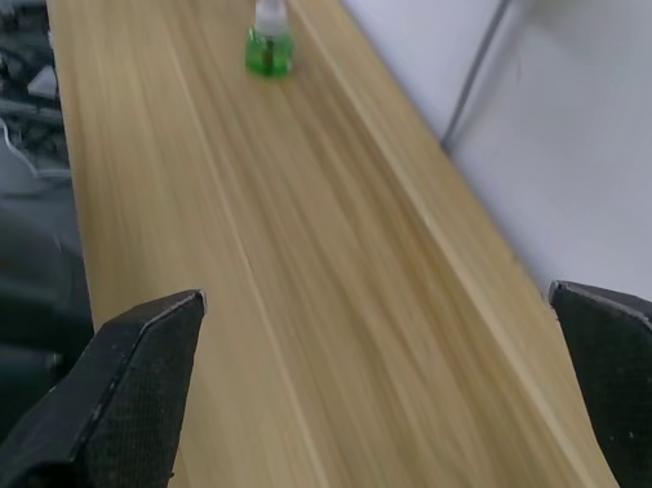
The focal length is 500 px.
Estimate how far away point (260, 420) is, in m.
0.285
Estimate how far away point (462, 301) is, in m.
0.342
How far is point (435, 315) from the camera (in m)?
0.334
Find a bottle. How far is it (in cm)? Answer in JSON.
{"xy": [270, 45], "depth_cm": 44.0}
